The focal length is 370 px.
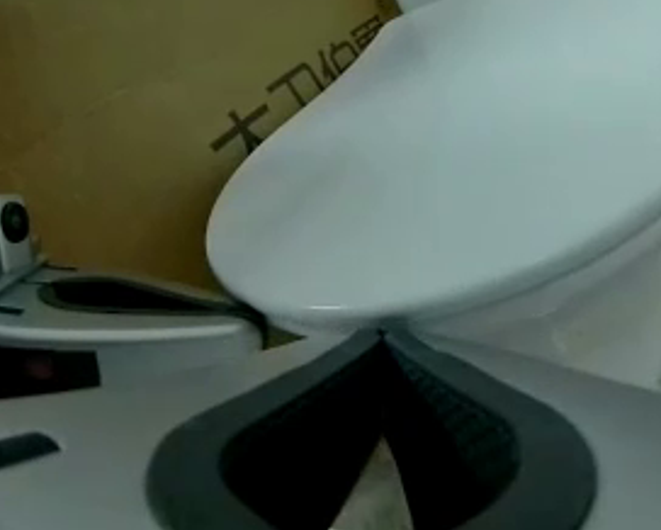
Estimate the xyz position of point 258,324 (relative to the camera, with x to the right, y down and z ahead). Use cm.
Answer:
(-2.9, 2.4, 15.5)

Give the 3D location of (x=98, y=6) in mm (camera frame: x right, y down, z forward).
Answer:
(-201, -193, 230)

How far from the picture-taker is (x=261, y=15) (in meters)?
0.333

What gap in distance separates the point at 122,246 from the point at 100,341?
0.198m

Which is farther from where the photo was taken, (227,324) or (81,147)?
(81,147)

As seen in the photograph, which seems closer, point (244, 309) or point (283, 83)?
point (244, 309)

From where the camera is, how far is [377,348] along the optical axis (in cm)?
11.2

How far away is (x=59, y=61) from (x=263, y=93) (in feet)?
0.639

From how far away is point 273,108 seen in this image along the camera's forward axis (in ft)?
1.195

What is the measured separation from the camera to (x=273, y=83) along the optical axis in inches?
14.13

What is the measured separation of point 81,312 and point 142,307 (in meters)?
0.035

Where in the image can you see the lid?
(504, 134)

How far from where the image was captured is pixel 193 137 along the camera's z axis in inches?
12.34

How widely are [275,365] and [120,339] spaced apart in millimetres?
59

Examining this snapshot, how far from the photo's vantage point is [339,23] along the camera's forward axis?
40.6cm

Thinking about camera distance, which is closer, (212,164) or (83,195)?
(83,195)

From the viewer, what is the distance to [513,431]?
0.067 meters

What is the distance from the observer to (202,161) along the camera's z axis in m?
0.323
